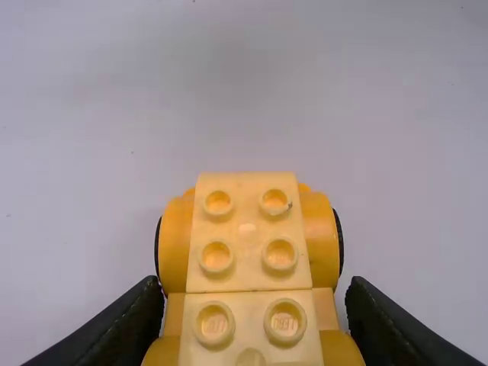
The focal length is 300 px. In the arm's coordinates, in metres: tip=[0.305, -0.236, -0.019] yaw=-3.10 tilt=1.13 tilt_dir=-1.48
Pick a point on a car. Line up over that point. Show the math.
Car: at (248, 237)
Where the gripper would land: (252, 293)
Error right in the image: about 0.001 m
Error up in the image: about 0.009 m
Image right, in the arm's axes = (cos(yaw), sin(yaw)) = (cos(-3.10), sin(-3.10)) = (-0.999, -0.042)
Image up, in the arm's axes = (-sin(yaw), cos(yaw)) = (0.042, -0.999)
Move = error right * image right + error up * image up = 0.001 * (-0.999, -0.042) + 0.009 * (0.042, -0.999) = (-0.001, -0.009) m
Goal = tip + move = (0.305, -0.236) + (-0.001, -0.009) = (0.304, -0.245) m
Length of the move = sqrt((-0.001)^2 + (-0.009)^2) = 0.009 m
Already lined up (within 0.02 m)? 0.009 < 0.02, so yes
